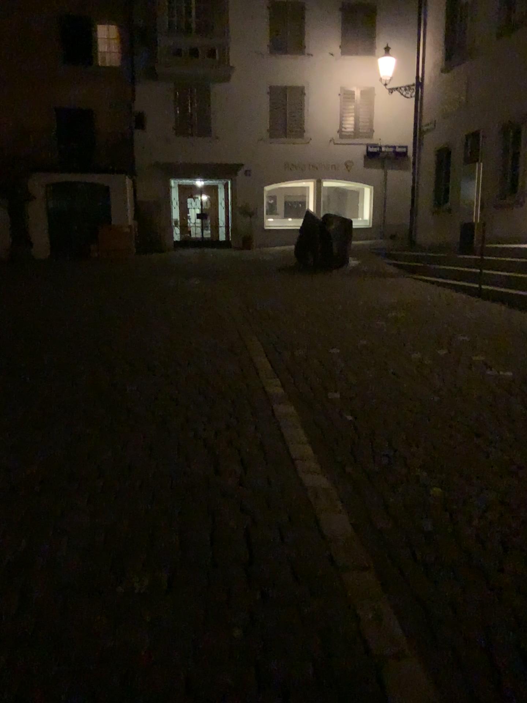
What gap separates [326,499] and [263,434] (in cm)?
85

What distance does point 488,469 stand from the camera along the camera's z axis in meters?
2.97

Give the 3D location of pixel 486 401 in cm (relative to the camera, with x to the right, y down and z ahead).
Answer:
(152, 39, 395)

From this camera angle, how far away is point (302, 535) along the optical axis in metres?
2.41

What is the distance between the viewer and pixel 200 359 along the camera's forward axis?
16.3 ft

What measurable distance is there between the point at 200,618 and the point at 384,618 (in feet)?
2.00

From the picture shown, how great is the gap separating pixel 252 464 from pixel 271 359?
1.97 meters

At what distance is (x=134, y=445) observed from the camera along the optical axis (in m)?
3.27

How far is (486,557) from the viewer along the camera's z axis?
2270 mm

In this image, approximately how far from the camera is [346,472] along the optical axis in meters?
3.00

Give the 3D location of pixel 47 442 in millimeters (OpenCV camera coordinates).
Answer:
(-1206, 550, 3256)

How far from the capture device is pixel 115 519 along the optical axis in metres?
2.49

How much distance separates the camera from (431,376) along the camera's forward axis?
4.48 metres

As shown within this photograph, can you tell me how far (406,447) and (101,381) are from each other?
2322 mm

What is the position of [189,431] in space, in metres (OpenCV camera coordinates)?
(-0.44, 0.52, 3.49)

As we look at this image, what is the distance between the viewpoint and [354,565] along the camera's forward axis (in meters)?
2.24
